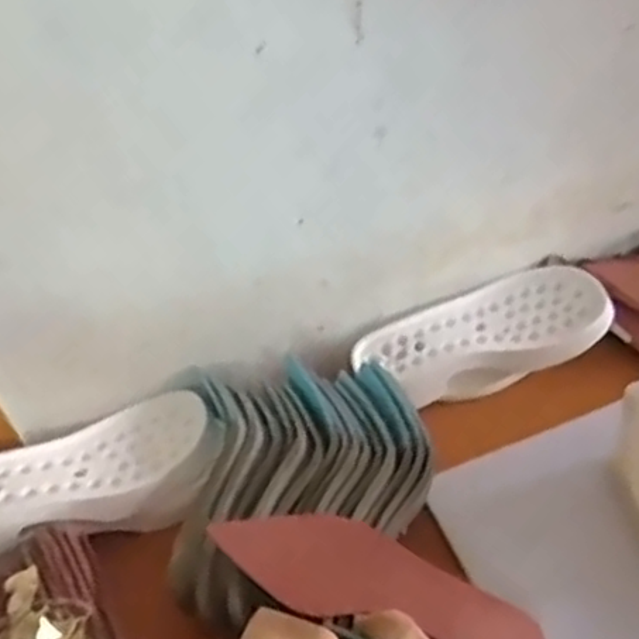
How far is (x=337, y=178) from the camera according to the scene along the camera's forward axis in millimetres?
740

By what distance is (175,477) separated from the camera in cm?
73.5

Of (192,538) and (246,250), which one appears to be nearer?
(192,538)

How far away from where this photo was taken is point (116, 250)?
725 mm

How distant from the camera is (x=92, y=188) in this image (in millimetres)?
689

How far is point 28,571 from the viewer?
25.86 inches

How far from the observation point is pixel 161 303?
769 millimetres

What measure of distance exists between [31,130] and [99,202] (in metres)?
0.074

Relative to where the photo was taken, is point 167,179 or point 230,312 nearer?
point 167,179

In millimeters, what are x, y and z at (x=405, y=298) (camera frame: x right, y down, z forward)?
(83, -20, 831)

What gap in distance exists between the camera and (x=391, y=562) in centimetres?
65.0

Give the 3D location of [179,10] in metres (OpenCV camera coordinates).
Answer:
(-0.094, -0.210, 0.634)

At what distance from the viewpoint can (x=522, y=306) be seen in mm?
846

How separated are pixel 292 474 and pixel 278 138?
0.267m

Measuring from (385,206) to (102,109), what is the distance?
9.64 inches

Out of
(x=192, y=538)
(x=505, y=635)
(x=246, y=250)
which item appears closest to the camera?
(x=505, y=635)

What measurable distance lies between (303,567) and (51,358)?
287 millimetres

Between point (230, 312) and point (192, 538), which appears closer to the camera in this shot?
point (192, 538)

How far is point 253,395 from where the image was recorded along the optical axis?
0.766 meters

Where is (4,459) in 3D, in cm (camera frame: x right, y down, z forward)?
(-26.4, 12.0, 75.9)

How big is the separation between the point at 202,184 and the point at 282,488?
25.1 cm

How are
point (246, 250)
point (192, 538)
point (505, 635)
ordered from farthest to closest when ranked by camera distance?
point (246, 250) > point (192, 538) > point (505, 635)

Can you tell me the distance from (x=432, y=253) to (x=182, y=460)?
29.2 centimetres
